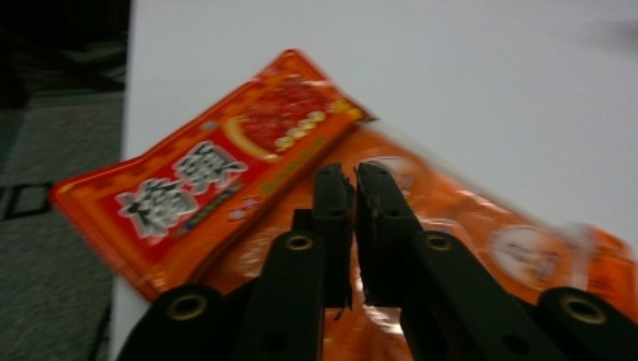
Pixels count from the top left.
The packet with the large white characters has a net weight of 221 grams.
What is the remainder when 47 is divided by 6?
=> The remainder is 5.
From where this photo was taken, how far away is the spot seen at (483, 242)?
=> It's roughly 0.181m from the lens.
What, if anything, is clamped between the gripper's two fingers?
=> Nothing visible
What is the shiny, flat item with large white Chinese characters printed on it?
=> A packaged snack
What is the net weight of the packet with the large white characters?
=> The packet has a net weight of 221 grams.
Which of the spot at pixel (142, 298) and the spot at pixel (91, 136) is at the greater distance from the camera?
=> It would be the spot at pixel (91, 136).
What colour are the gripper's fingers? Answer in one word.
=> Black
